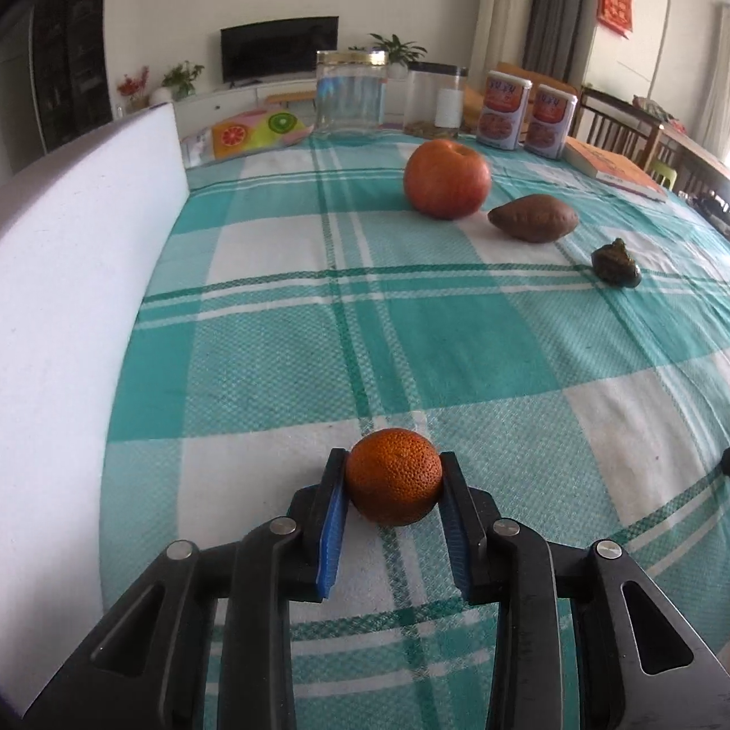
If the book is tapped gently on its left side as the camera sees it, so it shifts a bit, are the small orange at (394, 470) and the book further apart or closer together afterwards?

Further apart.

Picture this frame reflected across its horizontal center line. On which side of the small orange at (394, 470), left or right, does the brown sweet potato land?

Right.

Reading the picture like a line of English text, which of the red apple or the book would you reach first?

The red apple.

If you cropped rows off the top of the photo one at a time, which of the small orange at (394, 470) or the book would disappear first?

The book.

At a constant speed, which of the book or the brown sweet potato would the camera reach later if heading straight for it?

The book.

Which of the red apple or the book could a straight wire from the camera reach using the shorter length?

The red apple.

